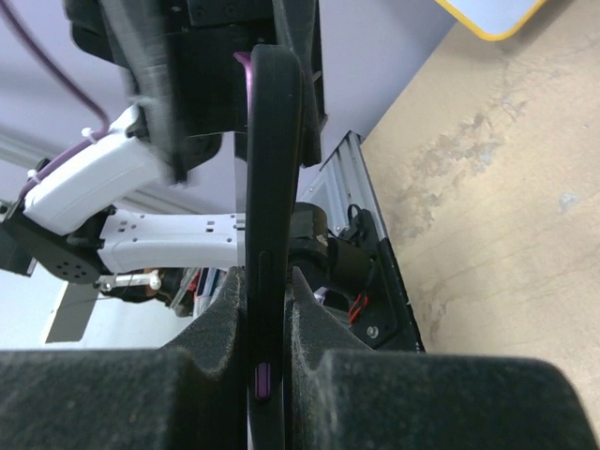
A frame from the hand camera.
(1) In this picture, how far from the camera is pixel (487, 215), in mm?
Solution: 402mm
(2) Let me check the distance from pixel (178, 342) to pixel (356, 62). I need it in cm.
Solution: 63.6cm
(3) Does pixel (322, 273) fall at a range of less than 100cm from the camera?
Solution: yes
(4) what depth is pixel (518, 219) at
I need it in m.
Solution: 0.370m
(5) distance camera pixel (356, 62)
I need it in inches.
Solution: 25.2in
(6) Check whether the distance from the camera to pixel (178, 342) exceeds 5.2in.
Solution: no
